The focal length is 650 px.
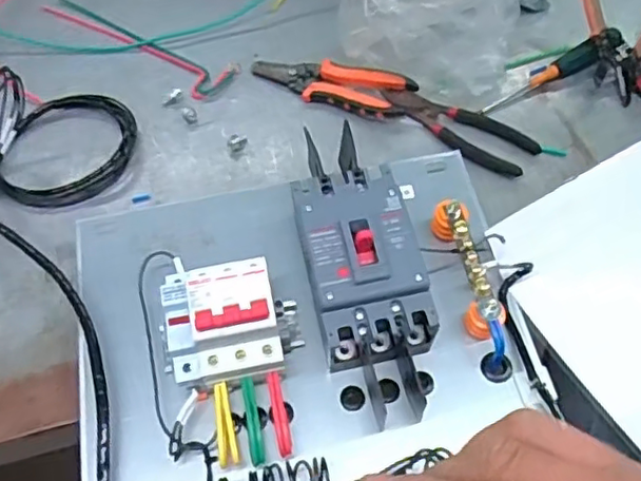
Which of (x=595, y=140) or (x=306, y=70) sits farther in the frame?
(x=306, y=70)

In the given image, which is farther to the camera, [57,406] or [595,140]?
[595,140]

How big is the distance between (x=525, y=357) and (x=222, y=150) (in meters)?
0.326

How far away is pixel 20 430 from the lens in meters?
0.462

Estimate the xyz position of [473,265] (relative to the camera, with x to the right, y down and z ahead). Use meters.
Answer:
(0.112, 0.018, 0.474)

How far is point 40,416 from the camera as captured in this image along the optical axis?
1.522 feet

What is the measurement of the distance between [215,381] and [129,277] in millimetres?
125

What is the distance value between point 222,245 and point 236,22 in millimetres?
333

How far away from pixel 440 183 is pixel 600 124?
0.630ft

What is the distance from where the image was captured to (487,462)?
9.25 inches

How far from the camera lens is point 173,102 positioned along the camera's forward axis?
0.649 m

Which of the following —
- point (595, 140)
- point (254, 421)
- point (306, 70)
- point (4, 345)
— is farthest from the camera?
point (306, 70)

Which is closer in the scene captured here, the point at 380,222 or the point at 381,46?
the point at 380,222

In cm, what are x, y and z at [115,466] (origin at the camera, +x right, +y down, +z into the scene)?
(-14.0, 15.4, 44.8)

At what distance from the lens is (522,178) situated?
57.9cm

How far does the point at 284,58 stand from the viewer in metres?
0.679

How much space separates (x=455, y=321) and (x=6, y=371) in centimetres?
33.4

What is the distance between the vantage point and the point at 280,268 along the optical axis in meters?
0.499

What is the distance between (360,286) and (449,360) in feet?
0.317

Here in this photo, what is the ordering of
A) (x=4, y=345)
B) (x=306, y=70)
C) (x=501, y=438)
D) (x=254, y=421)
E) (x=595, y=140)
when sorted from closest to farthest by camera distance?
(x=501, y=438) → (x=254, y=421) → (x=4, y=345) → (x=595, y=140) → (x=306, y=70)

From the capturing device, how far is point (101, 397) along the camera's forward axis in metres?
0.442

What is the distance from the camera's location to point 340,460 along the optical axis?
0.442m

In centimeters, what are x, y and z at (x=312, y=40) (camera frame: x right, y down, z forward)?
(-0.8, -21.4, 69.2)
